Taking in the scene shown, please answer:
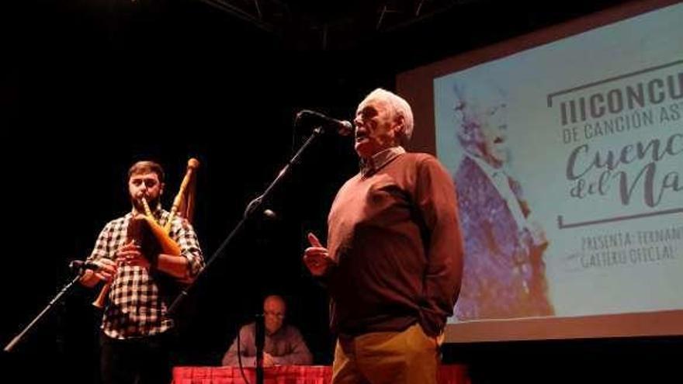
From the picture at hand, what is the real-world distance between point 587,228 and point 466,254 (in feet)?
2.51

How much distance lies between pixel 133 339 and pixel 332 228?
3.46 ft

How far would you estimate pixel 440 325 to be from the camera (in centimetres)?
192

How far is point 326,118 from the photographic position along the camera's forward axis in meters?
2.43

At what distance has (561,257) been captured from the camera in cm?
375

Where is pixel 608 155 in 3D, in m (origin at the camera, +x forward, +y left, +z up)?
(3.63, -1.36, 0.19)

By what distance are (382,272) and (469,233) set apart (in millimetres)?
2333

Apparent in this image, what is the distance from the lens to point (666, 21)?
351 centimetres

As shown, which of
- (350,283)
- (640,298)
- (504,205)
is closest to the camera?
(350,283)

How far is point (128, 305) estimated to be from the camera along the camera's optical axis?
274 cm

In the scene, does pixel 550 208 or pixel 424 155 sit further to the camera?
pixel 550 208

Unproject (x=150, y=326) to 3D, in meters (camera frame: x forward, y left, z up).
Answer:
(2.73, 0.73, -0.51)

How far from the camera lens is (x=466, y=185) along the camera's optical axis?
168 inches

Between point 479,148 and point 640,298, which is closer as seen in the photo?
point 640,298

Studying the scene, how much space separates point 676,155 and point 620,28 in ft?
2.49

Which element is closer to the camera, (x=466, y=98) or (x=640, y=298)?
(x=640, y=298)

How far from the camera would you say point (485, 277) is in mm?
4062

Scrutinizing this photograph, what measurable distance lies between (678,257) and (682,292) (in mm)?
155

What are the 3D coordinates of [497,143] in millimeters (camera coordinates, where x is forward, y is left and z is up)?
(4148, -903, 279)

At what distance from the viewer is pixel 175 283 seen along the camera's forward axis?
2.78 m

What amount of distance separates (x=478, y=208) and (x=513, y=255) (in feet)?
1.21

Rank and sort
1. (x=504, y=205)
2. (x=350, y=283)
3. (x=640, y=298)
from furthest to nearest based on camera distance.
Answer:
(x=504, y=205), (x=640, y=298), (x=350, y=283)

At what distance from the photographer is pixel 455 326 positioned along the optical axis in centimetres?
415
